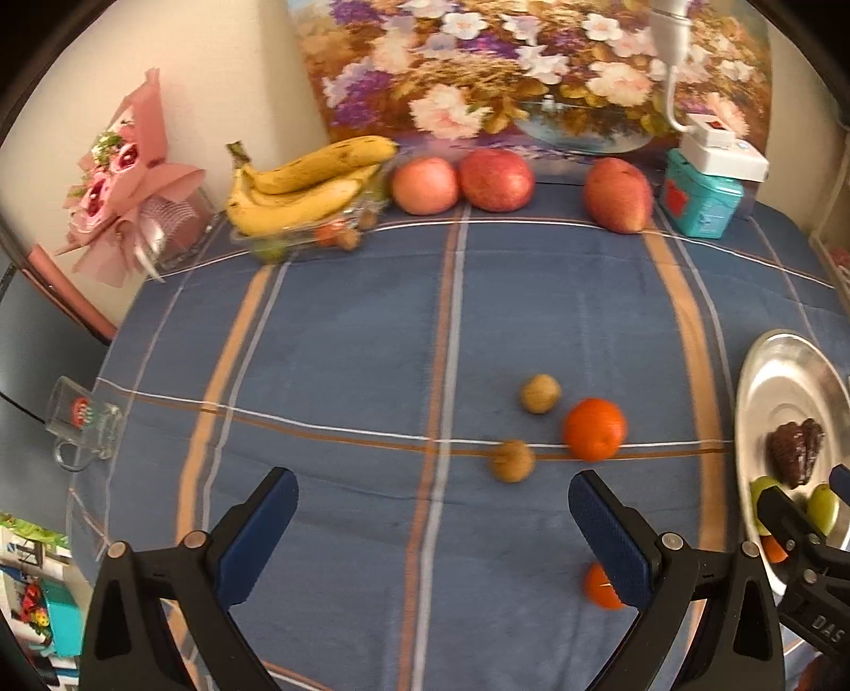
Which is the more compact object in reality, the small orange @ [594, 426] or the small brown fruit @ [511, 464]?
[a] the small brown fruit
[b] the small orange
[a]
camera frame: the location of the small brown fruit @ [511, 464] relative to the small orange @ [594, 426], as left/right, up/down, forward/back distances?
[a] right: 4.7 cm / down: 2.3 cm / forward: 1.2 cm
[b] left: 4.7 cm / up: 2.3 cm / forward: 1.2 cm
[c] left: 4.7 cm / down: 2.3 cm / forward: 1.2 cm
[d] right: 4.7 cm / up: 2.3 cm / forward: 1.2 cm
[c]
